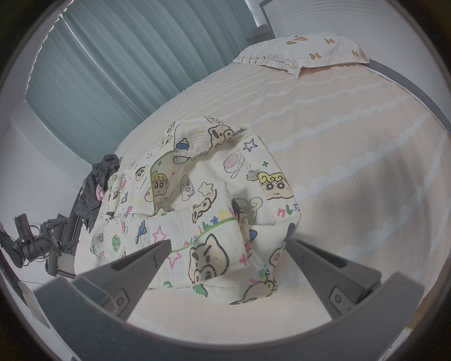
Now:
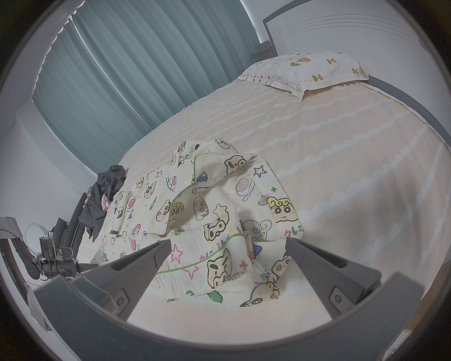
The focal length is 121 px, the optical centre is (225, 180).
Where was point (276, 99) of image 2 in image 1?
[271, 77]
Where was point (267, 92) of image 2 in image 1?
[262, 71]
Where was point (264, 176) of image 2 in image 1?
[254, 150]
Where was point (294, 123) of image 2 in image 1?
[289, 98]
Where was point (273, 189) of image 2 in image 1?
[265, 163]
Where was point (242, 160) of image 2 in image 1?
[229, 130]
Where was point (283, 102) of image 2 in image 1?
[278, 79]
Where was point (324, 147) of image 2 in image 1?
[322, 120]
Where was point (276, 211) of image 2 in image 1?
[268, 188]
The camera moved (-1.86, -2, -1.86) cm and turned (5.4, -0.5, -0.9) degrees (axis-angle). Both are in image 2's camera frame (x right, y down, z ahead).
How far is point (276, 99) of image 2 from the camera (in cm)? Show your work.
Same point in image 1: (271, 77)
Lens distortion: too large to triangulate
Depth by eye: about 34.2 cm
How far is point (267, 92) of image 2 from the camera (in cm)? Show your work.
Same point in image 1: (262, 71)
Lens distortion: too large to triangulate
Depth by eye: about 41.1 cm
